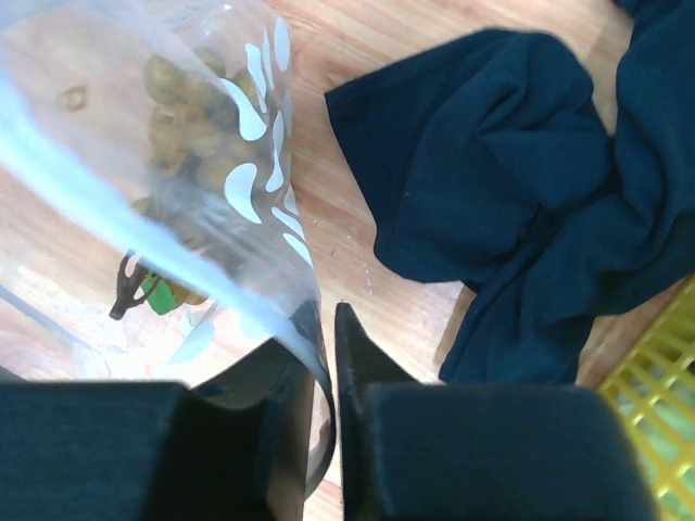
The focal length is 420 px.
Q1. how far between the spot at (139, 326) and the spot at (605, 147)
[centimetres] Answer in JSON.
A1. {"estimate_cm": 37.4}

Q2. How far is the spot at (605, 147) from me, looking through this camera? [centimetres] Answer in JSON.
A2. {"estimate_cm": 26.0}

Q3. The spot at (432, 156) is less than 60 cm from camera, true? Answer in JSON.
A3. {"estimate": true}

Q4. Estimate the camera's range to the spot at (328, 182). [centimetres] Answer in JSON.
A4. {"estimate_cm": 32.7}

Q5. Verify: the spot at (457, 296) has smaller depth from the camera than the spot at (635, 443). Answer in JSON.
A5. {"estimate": false}

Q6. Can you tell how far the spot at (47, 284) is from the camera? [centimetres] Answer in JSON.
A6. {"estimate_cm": 36.5}

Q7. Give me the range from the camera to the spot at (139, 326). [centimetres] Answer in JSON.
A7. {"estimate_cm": 35.9}

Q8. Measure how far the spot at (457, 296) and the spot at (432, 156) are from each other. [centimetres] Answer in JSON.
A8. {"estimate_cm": 11.1}

